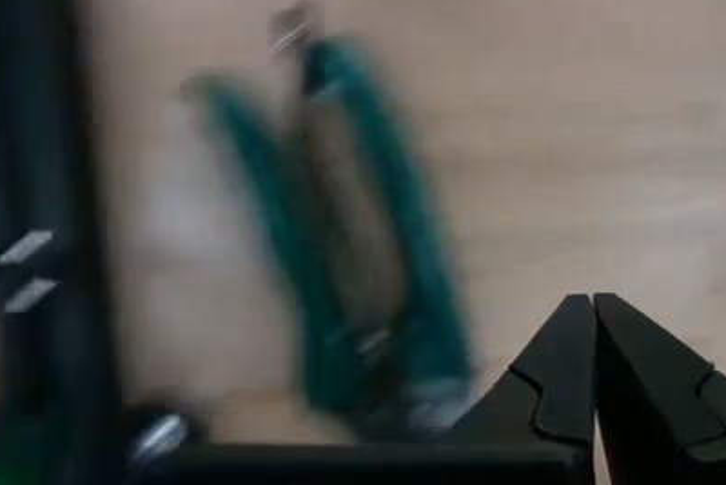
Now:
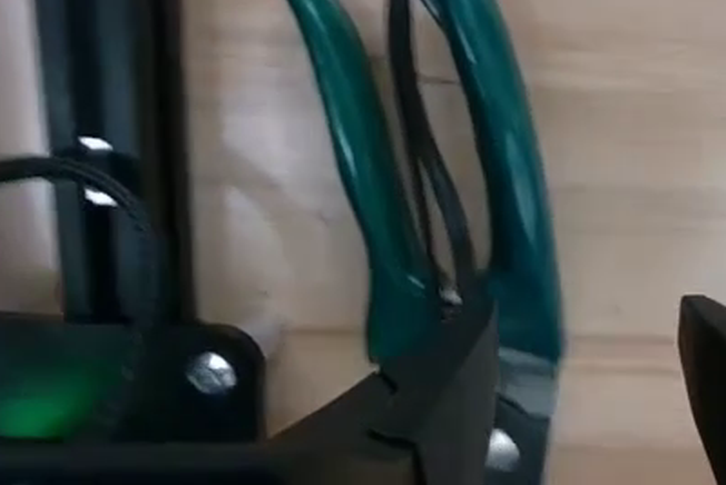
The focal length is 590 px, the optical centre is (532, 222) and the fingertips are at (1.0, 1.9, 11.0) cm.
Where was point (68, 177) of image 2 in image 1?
[5, 274]
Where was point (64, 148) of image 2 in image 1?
[0, 247]
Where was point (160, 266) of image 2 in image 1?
[96, 349]
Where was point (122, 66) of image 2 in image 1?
[51, 171]
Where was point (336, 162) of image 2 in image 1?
[256, 241]
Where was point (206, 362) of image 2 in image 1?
[146, 439]
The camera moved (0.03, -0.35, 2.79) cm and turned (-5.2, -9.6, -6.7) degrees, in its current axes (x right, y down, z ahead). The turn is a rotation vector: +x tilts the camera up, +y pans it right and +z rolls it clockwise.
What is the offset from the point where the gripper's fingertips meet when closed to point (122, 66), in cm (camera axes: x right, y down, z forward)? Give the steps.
In image 1: (51, 171)
Lens distortion: small
Corrected for the turn = (51, 171) rotated by (5.2, 9.6, 6.7) degrees = (202, 80)
Shift in x = 202 - 122 = 80 px
Pixels from centre = 202 - 532 = -330 px
Depth = (focal length · move right - pixels from centre · move ahead) / shift = (590 · 0.03 - (-330) · 2.79) / 80 = (17.7 - (-920.7)) / 80 = 938.4 / 80 = 11.7 cm
Right of the camera = (x - centre x) · depth / focal length = (122 - 532) · 11.7 / 590 = -8.1 cm
Down from the camera = (y - centre y) · depth / focal length = (66 - 222) · 11.7 / 590 = -3.1 cm
From the fingertips = (right, down, depth) - fingertips = (-8.1, -3.1, 11.7) - (1.0, 1.9, 11.0) = (-9.1, -5.0, 0.7) cm
Is that point where the fingertips would close? no
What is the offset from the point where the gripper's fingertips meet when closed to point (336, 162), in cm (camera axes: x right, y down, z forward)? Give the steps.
In image 1: (256, 241)
Lens distortion: small
Corrected for the turn = (256, 241) rotated by (5.2, 9.6, 6.7) degrees = (371, 163)
Shift in x = 371 - 336 = 35 px
Pixels from centre = 371 - 532 = -161 px
Depth = (focal length · move right - pixels from centre · move ahead) / shift = (590 · 0.03 - (-161) · 2.79) / 35 = (17.7 - (-449.19)) / 35 = 466.89 / 35 = 13.3 cm
Right of the camera = (x - centre x) · depth / focal length = (336 - 532) · 13.3 / 590 = -4.4 cm
Down from the camera = (y - centre y) · depth / focal length = (162 - 222) · 13.3 / 590 = -1.4 cm
From the fingertips = (right, down, depth) - fingertips = (-4.4, -1.4, 13.3) - (1.0, 1.9, 11.0) = (-5.4, -3.3, 2.3) cm
Is that point where the fingertips would close? no
